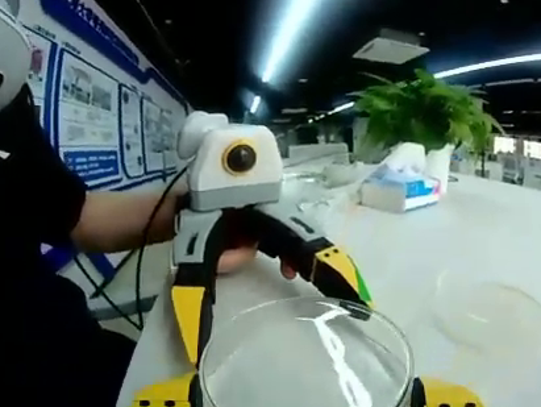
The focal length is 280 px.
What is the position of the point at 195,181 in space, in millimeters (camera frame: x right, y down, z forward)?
(-59, -18, 212)

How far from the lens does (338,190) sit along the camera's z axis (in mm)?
630

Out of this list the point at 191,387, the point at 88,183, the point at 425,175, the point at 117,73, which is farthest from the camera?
the point at 117,73

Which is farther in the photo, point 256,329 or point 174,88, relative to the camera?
point 174,88

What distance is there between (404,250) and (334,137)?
5644mm

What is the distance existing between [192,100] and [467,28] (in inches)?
216.60

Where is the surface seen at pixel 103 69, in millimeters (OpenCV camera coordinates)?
(-1615, -1315, 2080)

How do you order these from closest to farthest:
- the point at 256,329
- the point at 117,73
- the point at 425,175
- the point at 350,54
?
the point at 256,329 → the point at 425,175 → the point at 117,73 → the point at 350,54

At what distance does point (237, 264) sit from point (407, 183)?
0.332 m

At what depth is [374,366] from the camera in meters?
0.113

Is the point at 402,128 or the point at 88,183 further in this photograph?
the point at 88,183

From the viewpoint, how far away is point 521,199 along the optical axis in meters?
0.524

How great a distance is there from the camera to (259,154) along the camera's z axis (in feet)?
0.719

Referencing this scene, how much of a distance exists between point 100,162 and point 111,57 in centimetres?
111.0

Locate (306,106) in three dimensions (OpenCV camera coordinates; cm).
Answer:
(70.6, -212.9, 577.9)

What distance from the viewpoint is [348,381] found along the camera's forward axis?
0.108 m

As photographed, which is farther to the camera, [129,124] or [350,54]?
[350,54]

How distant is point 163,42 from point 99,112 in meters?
2.083

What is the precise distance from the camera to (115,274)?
213.5 cm

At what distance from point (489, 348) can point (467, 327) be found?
2.5 cm

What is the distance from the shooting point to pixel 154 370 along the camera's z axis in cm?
13.7

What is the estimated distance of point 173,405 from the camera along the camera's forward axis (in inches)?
2.88

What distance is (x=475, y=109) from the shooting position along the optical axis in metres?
0.482
